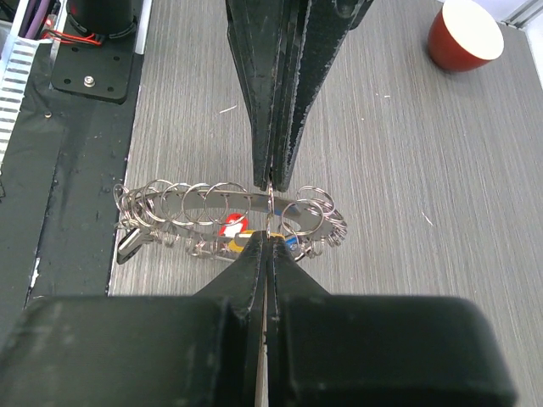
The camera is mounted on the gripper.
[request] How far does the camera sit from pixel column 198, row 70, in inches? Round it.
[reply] It's 15 inches away.
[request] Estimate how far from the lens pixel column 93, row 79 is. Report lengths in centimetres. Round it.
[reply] Pixel column 93, row 79 sits about 34 centimetres away.
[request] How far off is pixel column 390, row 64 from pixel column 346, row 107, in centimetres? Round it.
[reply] Roughly 13 centimetres in a straight line.
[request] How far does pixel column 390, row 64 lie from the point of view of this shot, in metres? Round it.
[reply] 0.50 metres, roughly.
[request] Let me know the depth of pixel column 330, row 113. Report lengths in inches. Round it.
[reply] Approximately 17 inches.
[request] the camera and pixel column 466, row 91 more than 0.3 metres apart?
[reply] Yes.
